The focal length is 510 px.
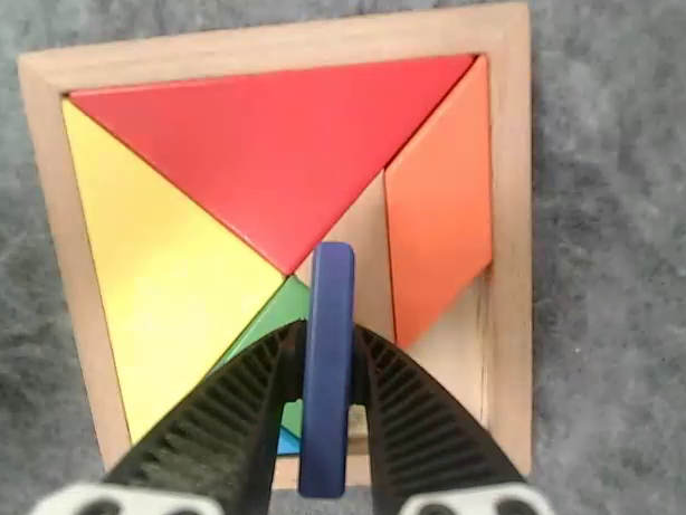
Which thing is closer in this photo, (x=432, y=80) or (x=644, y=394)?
(x=432, y=80)

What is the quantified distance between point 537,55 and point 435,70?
27mm

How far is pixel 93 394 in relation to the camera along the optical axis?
0.144 m

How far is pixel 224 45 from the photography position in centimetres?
12.1

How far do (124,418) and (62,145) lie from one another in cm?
7.7

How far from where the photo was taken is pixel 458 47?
0.382 feet

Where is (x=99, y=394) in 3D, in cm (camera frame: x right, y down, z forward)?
(-6.9, 3.9, 14.4)

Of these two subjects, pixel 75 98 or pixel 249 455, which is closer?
pixel 249 455

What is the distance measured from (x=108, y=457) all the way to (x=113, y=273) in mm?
57

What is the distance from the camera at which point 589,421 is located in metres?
0.145

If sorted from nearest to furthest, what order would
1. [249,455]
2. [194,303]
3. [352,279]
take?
[249,455] < [352,279] < [194,303]

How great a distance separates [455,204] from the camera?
124 millimetres

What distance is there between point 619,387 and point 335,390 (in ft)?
0.278

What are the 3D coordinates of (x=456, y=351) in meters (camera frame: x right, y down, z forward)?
(0.031, 0.026, 0.141)

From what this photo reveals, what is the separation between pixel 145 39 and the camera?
0.122m

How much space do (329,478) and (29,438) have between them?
0.106 meters

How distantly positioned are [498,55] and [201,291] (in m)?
0.093

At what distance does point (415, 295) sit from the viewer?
0.131 metres

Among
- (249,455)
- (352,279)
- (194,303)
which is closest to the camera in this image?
(249,455)

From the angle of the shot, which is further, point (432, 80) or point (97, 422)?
point (97, 422)

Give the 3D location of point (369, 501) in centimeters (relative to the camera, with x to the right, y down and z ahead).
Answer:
(0.8, 7.3, 15.4)

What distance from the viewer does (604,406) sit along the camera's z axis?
0.472 ft

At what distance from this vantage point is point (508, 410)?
0.455ft
